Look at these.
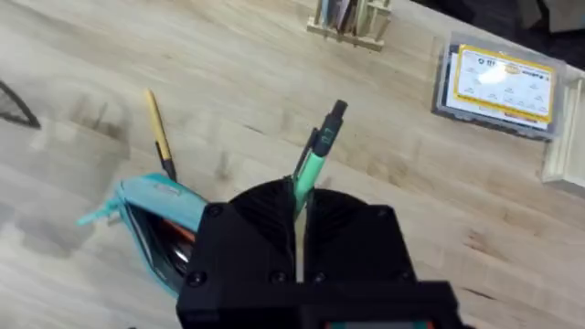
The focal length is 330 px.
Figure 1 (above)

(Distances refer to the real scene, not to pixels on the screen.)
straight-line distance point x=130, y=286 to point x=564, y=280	62 cm.
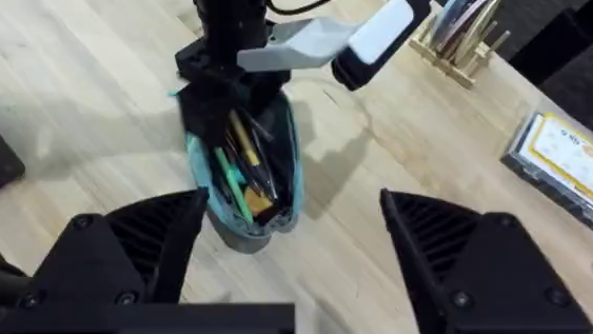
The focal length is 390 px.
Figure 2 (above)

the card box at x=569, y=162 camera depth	58 cm.
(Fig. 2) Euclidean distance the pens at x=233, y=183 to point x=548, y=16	242 cm.
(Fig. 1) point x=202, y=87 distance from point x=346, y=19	24 cm.
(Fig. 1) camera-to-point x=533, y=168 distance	53 cm.
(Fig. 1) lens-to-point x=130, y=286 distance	44 cm.
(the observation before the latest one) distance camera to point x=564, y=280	50 cm.
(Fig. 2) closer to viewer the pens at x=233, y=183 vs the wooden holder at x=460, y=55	The pens.
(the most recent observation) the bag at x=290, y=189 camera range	46 cm.
